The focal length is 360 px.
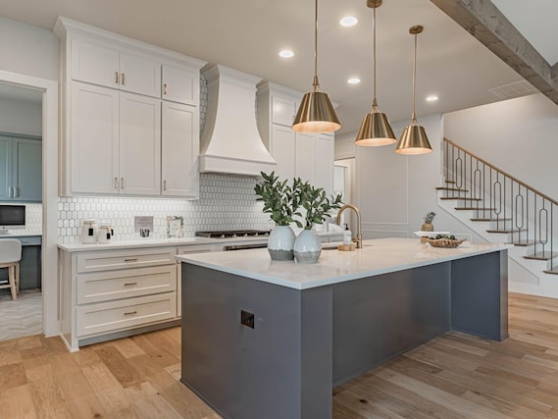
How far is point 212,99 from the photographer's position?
174 inches

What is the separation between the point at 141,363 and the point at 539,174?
6.49 metres

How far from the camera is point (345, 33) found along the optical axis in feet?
11.2

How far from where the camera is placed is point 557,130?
18.7ft

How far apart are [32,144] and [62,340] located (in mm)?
3828

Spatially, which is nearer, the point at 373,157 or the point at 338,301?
the point at 338,301

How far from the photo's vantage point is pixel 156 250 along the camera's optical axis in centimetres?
353

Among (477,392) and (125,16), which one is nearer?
(477,392)

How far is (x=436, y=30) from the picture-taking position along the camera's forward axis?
3.31 meters

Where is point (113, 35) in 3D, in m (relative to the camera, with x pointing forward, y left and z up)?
(3.49, 1.56, 1.64)

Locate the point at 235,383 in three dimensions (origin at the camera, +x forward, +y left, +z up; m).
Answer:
(1.99, 0.23, -0.94)

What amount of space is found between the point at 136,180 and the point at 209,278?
78.2 inches

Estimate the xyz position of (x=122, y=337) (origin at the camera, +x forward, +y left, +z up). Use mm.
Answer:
(3435, 1455, -1185)

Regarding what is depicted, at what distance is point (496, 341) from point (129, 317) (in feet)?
10.9

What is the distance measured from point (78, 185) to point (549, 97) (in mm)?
5550

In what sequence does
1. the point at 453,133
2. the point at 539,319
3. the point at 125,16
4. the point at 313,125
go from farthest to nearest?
1. the point at 453,133
2. the point at 539,319
3. the point at 125,16
4. the point at 313,125

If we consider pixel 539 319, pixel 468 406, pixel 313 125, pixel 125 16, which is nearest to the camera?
pixel 468 406

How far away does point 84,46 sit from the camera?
3.42 m

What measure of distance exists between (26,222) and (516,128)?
27.0ft

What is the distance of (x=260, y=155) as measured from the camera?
178 inches

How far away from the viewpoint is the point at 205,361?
2243mm

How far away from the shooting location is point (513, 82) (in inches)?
178

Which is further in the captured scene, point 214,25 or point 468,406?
point 214,25
